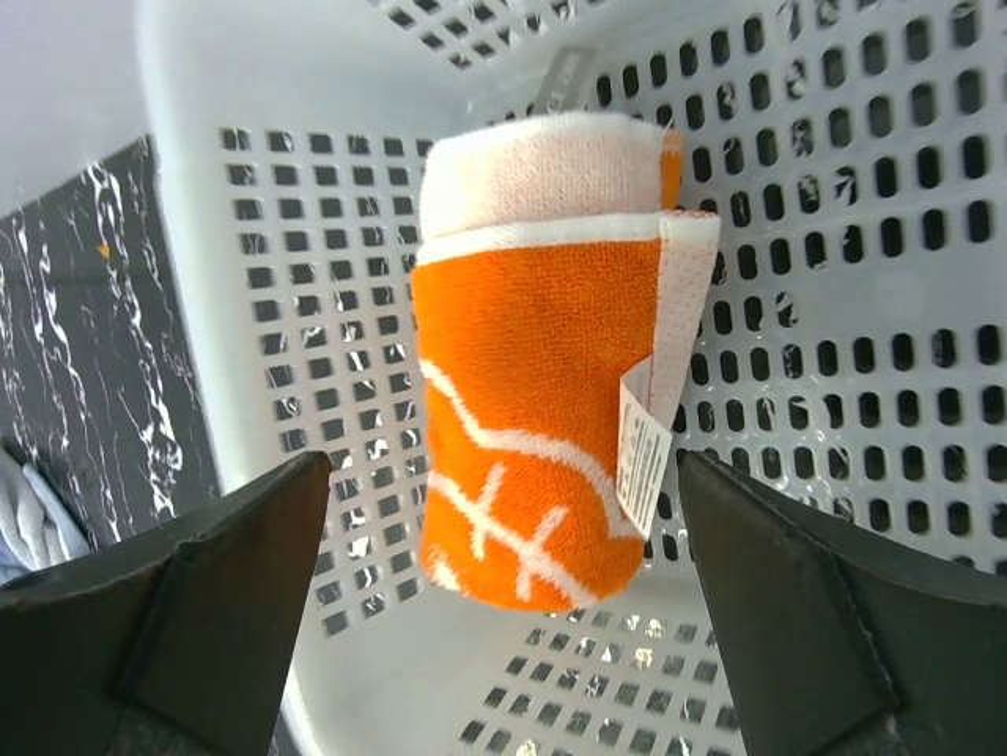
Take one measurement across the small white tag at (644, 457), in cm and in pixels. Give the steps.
Actual span ≈ 4.7 cm
Opposite edges: (641, 533), (648, 358)
Apparent span = √((648 - 641)² + (533 - 358)²) = 175 px
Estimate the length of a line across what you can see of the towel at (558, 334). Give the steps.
Actual span ≈ 13.7 cm
Opposite edges: (532, 609), (579, 114)
Apparent span = √((579 - 532)² + (609 - 114)²) = 497 px
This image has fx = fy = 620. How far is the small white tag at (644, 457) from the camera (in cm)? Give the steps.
Depth = focal length × actual span / apparent span = 620 × 4.7 / 175 = 16.7 cm
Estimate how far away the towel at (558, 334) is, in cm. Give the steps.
Depth = focal length × actual span / apparent span = 620 × 13.7 / 497 = 17.1 cm
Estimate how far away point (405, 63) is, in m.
0.203
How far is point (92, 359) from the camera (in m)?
0.477
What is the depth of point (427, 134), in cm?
22.2
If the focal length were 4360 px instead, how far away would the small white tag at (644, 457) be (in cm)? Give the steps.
Depth = focal length × actual span / apparent span = 4360 × 4.7 / 175 = 117.1 cm
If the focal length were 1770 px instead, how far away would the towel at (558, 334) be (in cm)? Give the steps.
Depth = focal length × actual span / apparent span = 1770 × 13.7 / 497 = 48.8 cm
